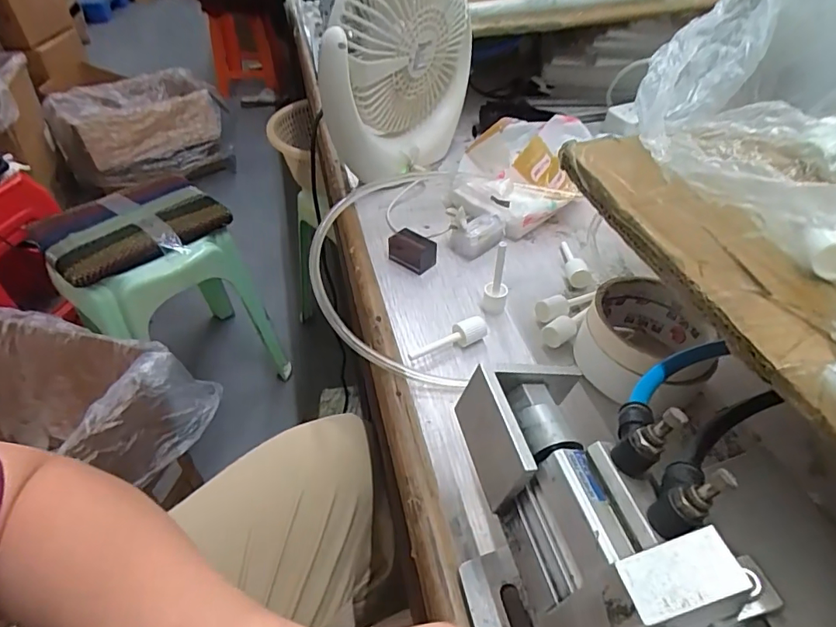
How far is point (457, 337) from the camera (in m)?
0.372
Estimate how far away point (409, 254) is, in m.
0.450
